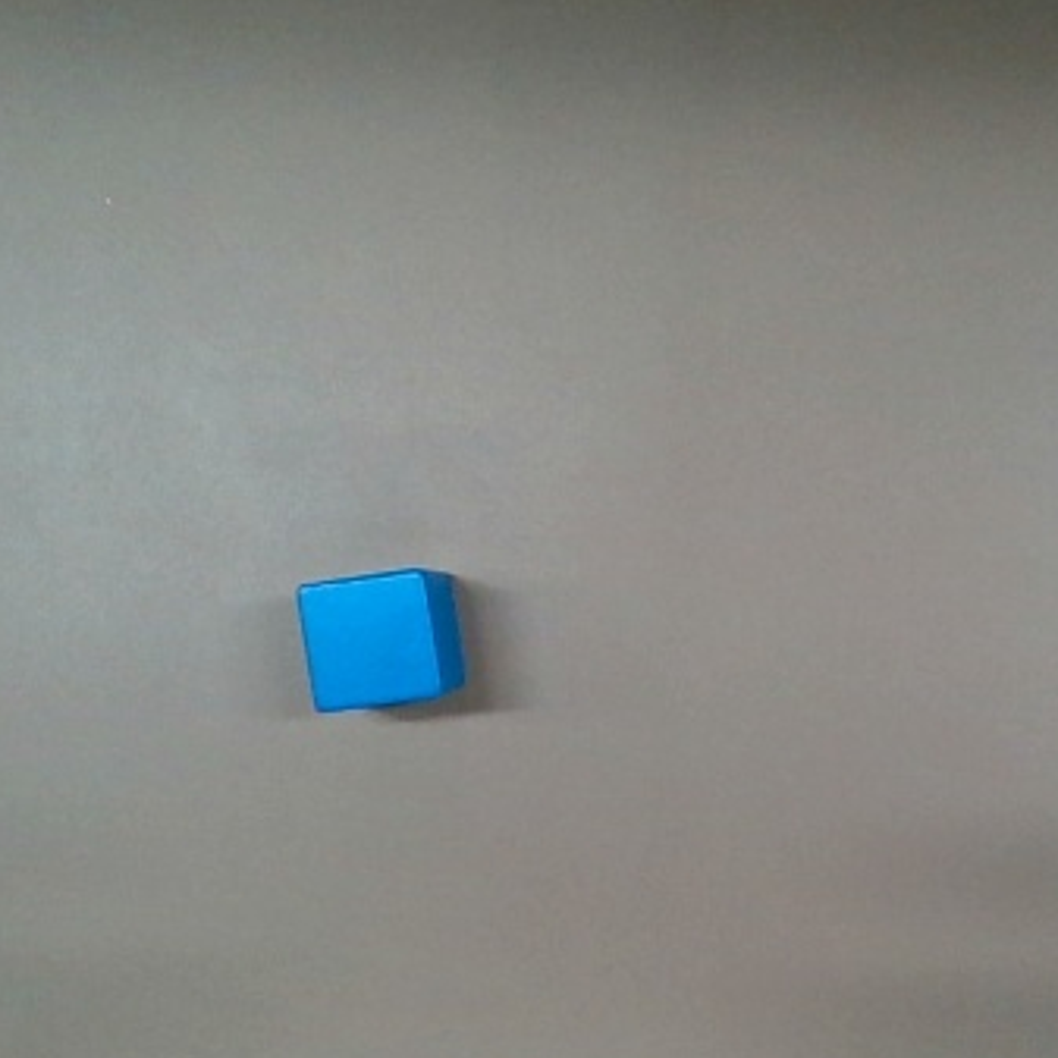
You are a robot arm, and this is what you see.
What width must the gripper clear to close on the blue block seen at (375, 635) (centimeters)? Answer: Approx. 5.9 centimeters.
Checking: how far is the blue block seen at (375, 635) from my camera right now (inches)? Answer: Approx. 17.8 inches.
